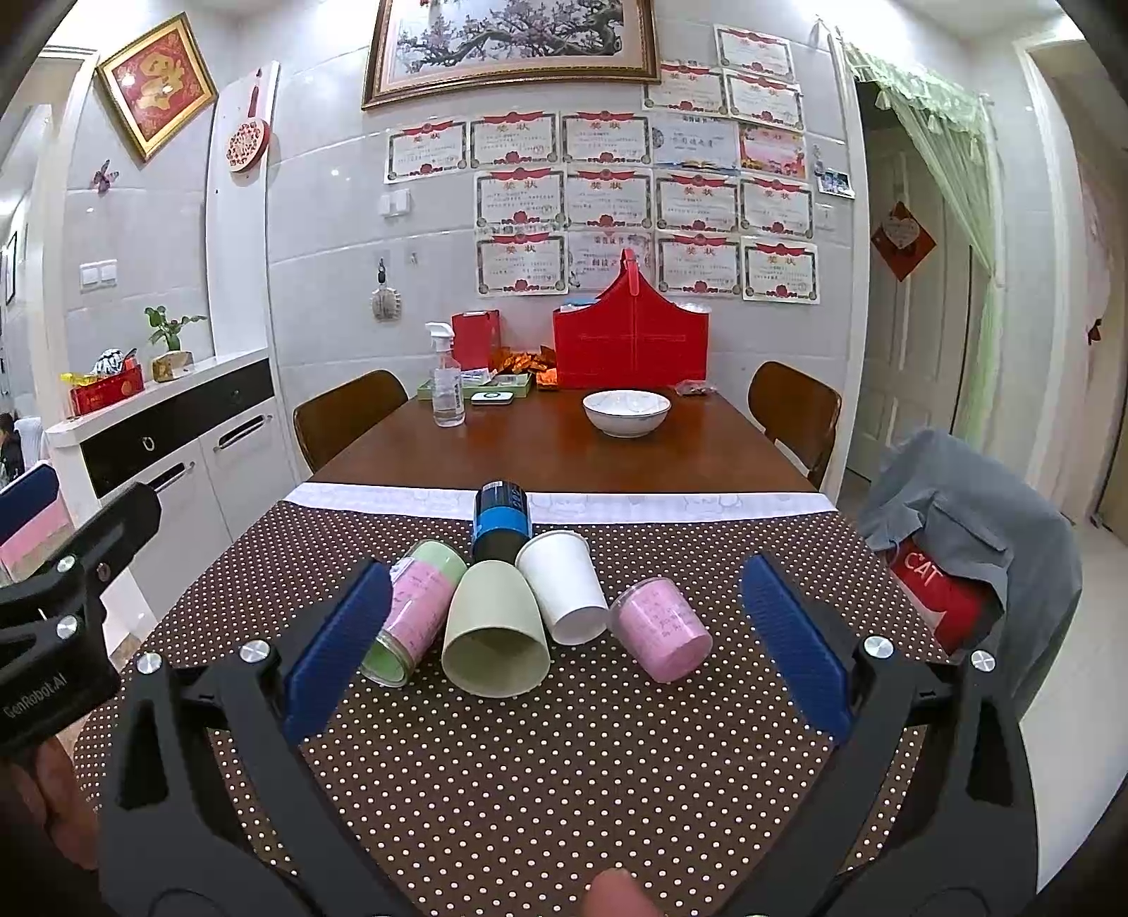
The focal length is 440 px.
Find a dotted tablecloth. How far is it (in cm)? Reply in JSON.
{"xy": [565, 776], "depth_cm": 22.5}
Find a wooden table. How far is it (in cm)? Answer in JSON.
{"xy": [565, 452], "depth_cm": 74.8}
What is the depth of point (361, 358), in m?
1.348
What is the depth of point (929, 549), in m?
0.501
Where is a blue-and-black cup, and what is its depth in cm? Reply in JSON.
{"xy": [501, 519], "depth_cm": 43.2}
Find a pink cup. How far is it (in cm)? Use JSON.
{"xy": [663, 628], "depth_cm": 29.4}
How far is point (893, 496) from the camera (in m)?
0.618
